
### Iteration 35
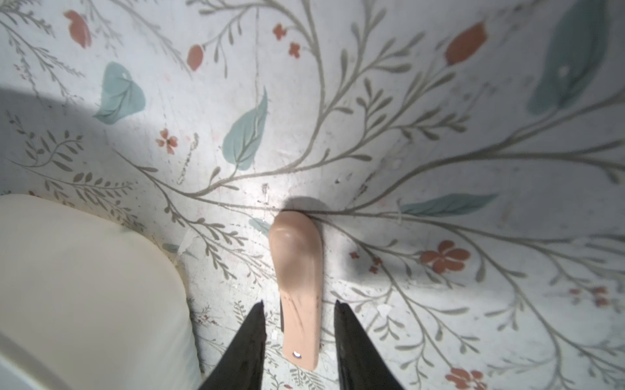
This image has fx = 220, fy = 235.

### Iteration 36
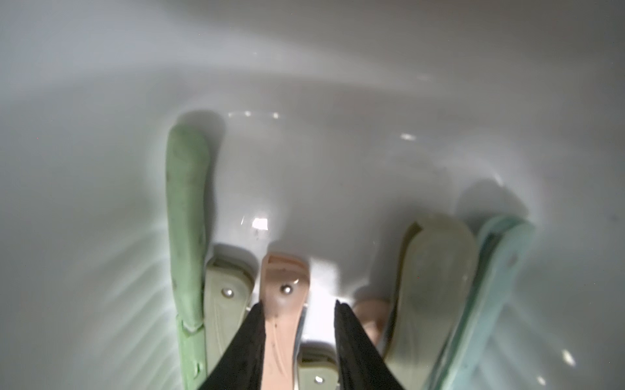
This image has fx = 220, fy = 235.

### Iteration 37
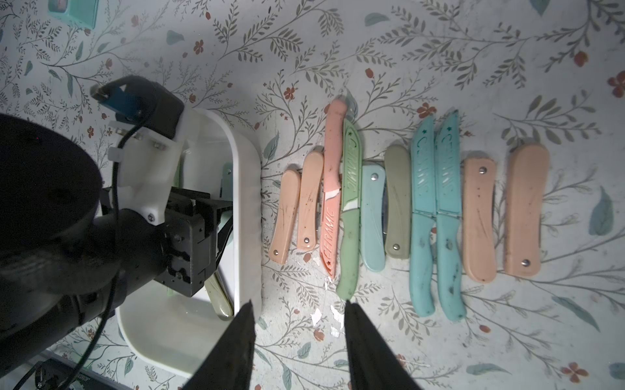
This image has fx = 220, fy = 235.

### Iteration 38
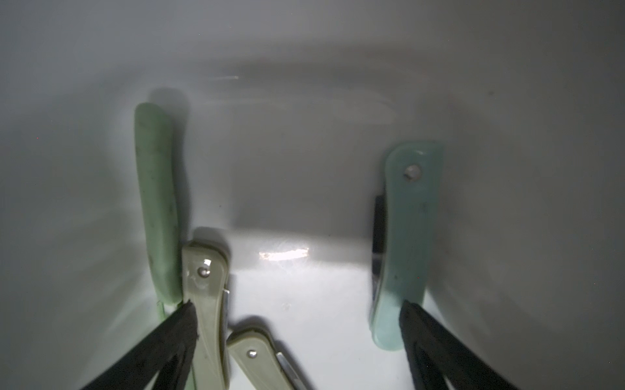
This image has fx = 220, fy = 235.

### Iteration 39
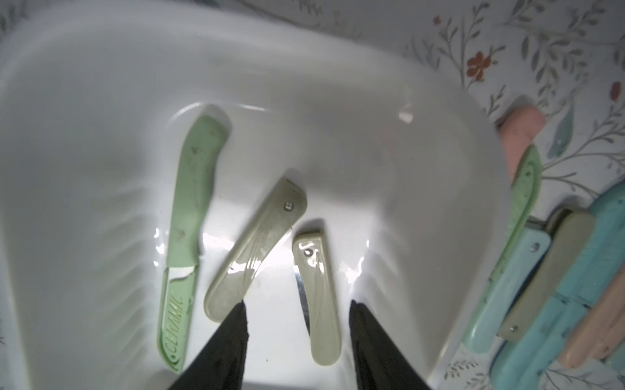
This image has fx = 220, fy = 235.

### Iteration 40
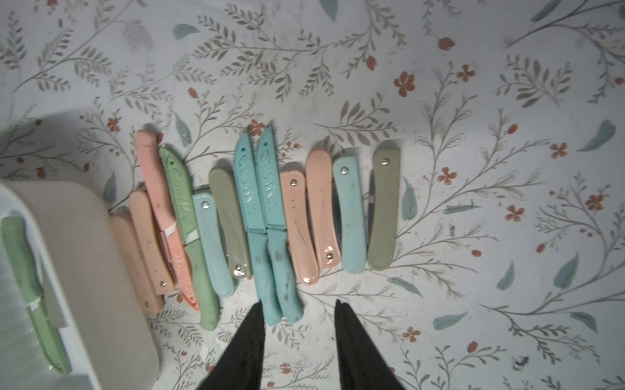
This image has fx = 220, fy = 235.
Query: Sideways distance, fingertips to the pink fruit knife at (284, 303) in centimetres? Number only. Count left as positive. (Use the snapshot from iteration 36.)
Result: +0.9
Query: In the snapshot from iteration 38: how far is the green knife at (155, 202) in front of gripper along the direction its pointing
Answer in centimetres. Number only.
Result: 2.1
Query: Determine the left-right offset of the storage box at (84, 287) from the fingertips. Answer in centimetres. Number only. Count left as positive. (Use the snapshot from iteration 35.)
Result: +9.3
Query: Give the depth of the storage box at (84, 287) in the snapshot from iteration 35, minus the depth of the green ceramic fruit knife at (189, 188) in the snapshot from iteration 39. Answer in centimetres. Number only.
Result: -2.9
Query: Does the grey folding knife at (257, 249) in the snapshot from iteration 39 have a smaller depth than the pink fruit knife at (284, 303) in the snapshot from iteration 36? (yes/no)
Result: No
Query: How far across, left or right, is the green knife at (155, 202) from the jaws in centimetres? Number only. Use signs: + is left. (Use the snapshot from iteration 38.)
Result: +6.5
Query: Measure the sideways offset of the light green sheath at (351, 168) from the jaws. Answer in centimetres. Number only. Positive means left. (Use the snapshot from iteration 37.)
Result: -4.7
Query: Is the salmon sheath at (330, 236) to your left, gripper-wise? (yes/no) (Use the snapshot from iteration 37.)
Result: No
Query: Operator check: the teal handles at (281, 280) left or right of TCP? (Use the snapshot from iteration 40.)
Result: left
